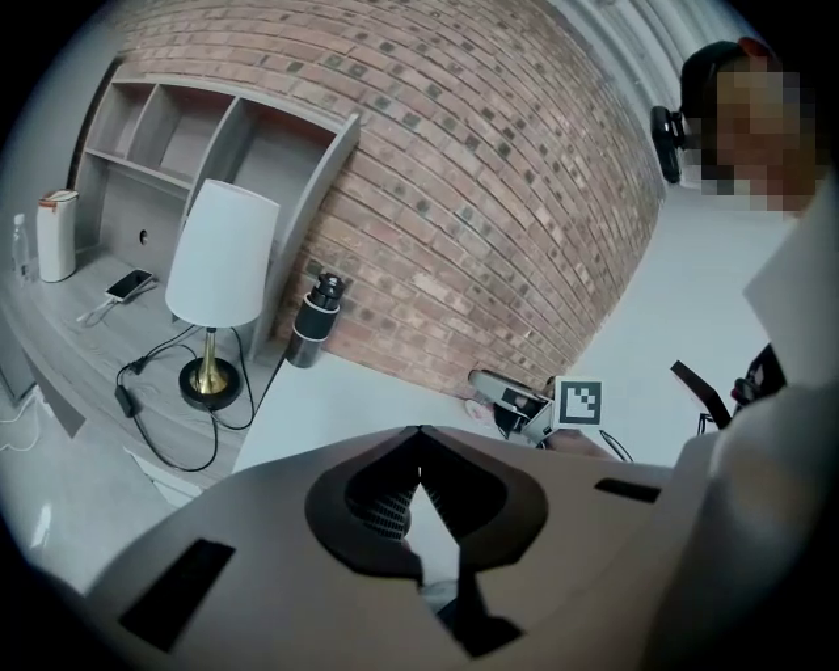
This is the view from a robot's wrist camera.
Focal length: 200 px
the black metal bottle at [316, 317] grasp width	0.09 meters.
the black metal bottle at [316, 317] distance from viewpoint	0.43 meters.
